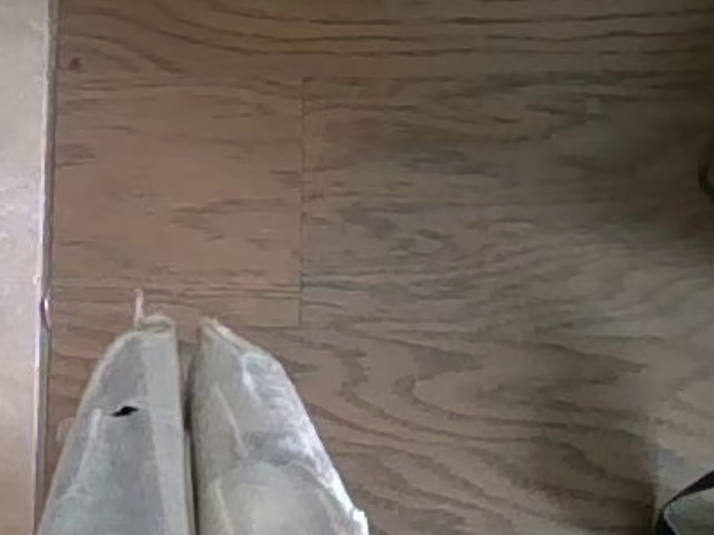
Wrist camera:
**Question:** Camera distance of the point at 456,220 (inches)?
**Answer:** It's about 24.4 in away.

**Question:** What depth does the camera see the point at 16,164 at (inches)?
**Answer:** About 22.4 in.

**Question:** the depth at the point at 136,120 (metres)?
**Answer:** Close to 0.589 m.

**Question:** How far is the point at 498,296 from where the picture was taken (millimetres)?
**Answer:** 619 mm.

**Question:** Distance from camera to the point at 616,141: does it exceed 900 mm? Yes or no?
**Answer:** No.

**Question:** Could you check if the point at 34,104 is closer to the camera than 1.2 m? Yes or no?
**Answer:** Yes.

